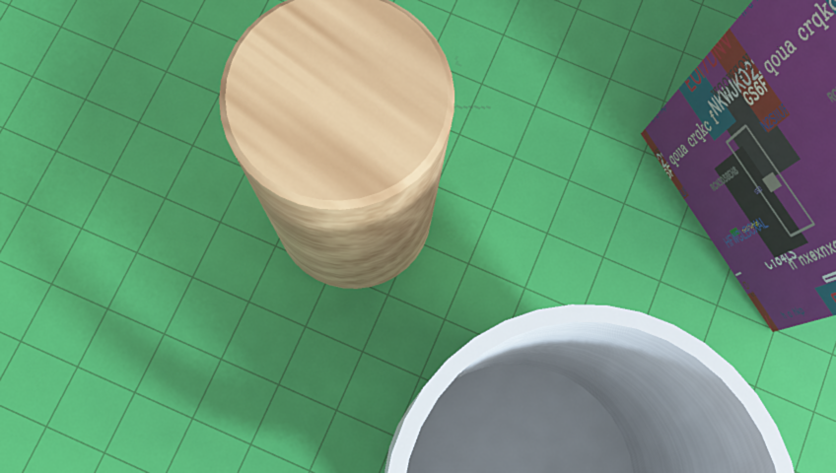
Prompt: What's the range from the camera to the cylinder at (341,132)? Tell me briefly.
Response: 16.1cm, roughly.

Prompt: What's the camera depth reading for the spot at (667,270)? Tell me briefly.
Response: 25.0cm.

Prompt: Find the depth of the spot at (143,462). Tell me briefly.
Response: Roughly 23.3cm from the viewpoint.

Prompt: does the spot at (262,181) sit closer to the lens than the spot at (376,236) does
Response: Yes.

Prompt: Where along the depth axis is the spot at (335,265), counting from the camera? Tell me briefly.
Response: Depth: 21.3cm.

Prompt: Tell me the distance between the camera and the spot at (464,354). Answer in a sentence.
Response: Its depth is about 14.9cm.

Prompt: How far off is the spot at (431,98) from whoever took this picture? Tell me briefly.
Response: Somewhere near 16.4cm.

